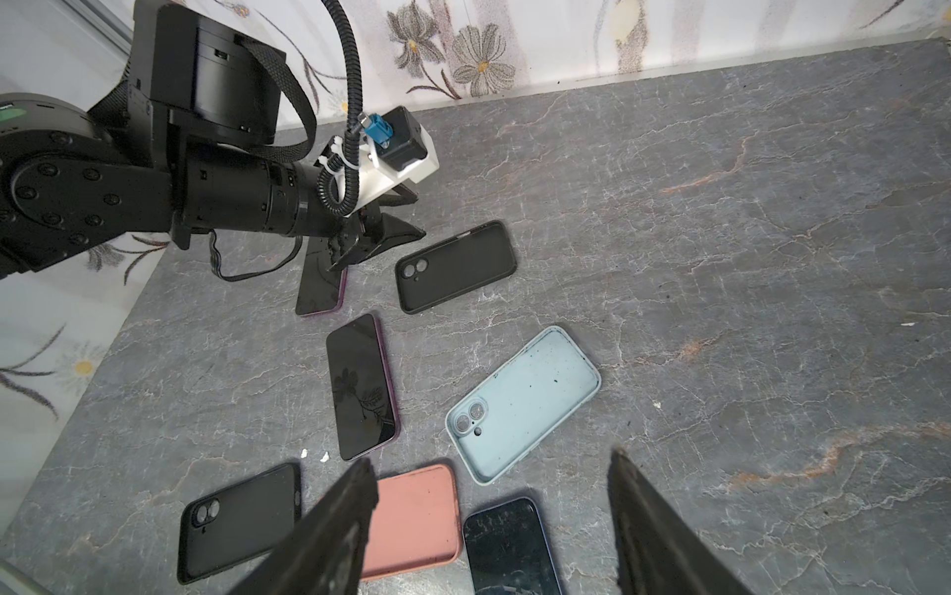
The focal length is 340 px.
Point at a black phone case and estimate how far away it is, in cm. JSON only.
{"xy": [473, 259], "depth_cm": 41.7}
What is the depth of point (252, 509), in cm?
36.9
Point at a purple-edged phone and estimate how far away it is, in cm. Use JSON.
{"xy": [364, 403], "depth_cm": 37.6}
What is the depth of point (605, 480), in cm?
29.0
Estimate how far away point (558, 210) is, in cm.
40.9
